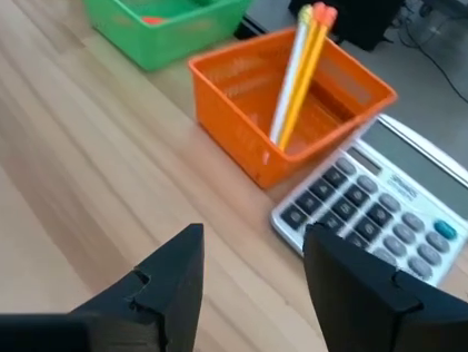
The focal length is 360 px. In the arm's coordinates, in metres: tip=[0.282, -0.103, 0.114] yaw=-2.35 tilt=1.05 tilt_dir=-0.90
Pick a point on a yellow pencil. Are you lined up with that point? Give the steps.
Yellow pencil: at (327, 18)
Spot straight below the gripper: (196, 346)
Gap right in the picture: about 0.098 m
Gap up in the picture: about 0.272 m
Picture right, in the arm's axes = (cos(yaw), sin(yaw)) = (cos(-2.35), sin(-2.35)) = (-0.703, -0.711)
Picture up, in the arm's axes = (-sin(yaw), cos(yaw)) = (0.711, -0.703)
Move = gap right * picture right + gap up * picture up = 0.098 * (-0.703, -0.711) + 0.272 * (0.711, -0.703) = (0.124, -0.261) m
Target = tip + move = (0.282, -0.103) + (0.124, -0.261) = (0.406, -0.364) m
Distance to move = sqrt(0.124^2 + (-0.261)^2) = 0.289 m
Lined up (within 0.02 m)? 0.289 >= 0.02, so no
